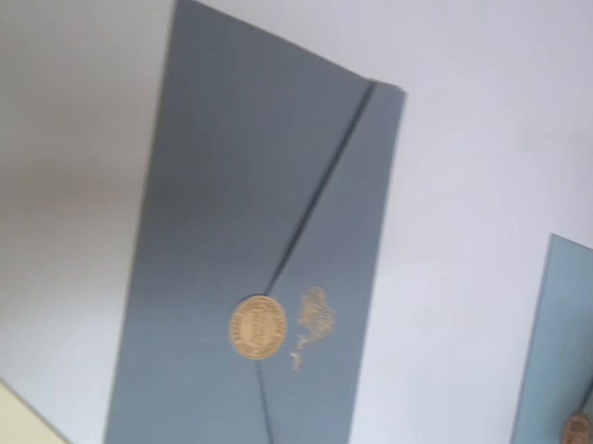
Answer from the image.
Before the grasp: does the round copper sticker seen at (258, 324) fit within a 0.058 m grip aperture?
[A] Yes
[B] No
-> A
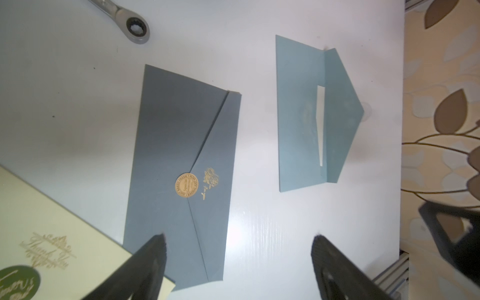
Before the grasp: does the envelope seen at (189, 111) fit within a 0.076 m grip aperture?
[A] No
[B] Yes
-> A
